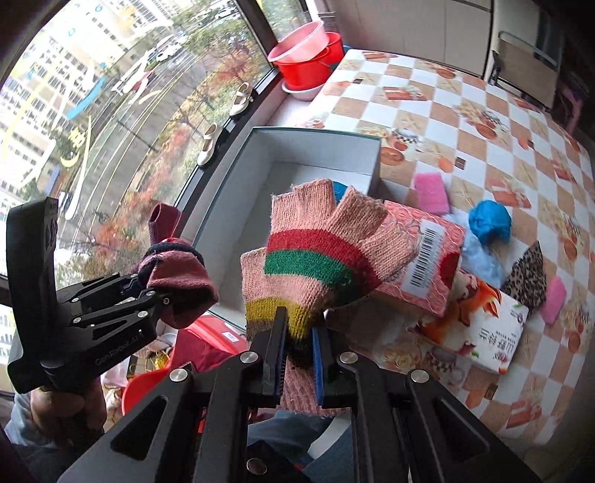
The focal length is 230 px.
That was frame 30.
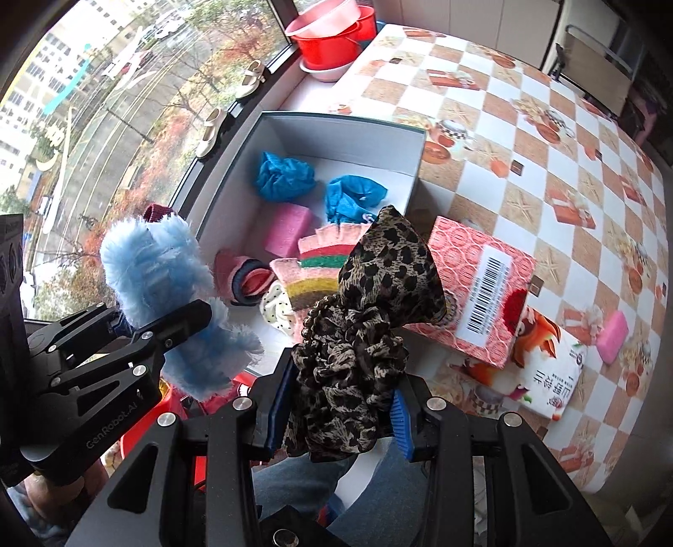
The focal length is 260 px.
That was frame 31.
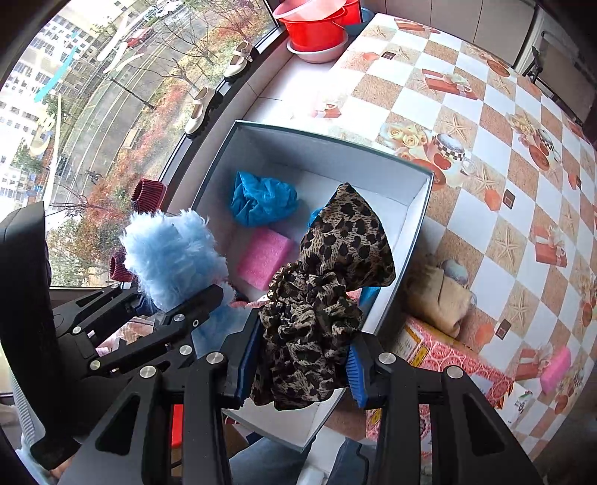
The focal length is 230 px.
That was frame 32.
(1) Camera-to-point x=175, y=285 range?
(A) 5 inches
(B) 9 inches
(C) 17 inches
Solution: (A) 5 inches
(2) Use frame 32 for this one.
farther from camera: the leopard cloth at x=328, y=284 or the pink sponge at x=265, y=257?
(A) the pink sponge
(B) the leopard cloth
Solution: (A) the pink sponge
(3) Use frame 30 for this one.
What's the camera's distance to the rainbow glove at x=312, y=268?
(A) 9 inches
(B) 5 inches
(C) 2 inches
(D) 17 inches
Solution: (B) 5 inches
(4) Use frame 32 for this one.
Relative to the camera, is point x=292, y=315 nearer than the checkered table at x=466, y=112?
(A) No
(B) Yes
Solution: (B) Yes
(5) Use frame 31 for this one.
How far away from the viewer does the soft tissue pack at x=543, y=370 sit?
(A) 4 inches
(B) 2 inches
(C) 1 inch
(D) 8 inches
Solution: (D) 8 inches
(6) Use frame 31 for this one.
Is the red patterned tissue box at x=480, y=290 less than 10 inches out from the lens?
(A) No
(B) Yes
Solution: (B) Yes
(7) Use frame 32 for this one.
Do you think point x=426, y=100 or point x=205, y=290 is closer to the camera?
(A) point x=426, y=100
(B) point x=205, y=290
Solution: (B) point x=205, y=290
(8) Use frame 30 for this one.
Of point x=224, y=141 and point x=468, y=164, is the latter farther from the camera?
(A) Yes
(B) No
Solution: (B) No
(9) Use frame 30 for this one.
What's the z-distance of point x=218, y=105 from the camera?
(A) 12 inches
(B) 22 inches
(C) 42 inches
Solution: (C) 42 inches
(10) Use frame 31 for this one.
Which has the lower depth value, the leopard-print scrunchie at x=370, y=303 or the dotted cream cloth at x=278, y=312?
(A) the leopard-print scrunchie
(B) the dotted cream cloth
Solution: (A) the leopard-print scrunchie
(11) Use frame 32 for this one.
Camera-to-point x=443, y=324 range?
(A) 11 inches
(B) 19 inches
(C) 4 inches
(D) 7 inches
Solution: (D) 7 inches
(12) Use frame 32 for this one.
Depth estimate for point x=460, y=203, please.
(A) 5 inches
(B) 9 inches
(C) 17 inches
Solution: (B) 9 inches
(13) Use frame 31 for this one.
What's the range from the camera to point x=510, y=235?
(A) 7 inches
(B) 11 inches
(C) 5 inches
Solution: (B) 11 inches
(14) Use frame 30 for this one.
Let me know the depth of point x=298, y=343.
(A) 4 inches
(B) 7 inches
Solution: (A) 4 inches
